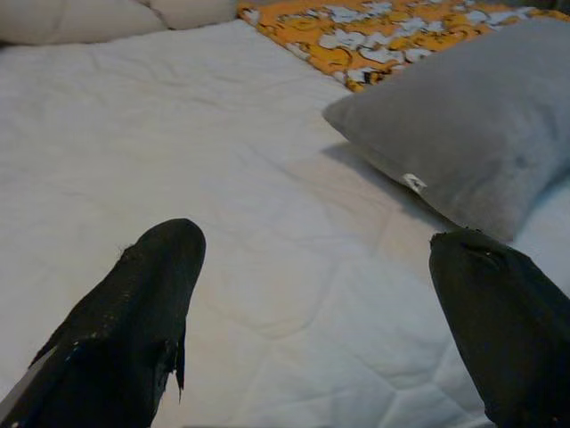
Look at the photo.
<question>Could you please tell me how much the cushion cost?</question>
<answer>I'm sorry, but the photo can't show what the cushion cost.</answer>
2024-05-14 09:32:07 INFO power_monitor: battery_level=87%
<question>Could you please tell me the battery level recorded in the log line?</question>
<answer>It's 87%.</answer>
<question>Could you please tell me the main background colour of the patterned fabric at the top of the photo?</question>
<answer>It's orange.</answer>
<question>what is distance of the point at (514, 240) to the camera
I need it in meters.</question>
<answer>0.398</answer>
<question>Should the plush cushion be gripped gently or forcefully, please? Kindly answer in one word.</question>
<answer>Gently</answer>
<question>Who's farther from the camera here, the point at (390, 388) or the small white tag at (413, 184)?</question>
<answer>small white tag at (413, 184)</answer>
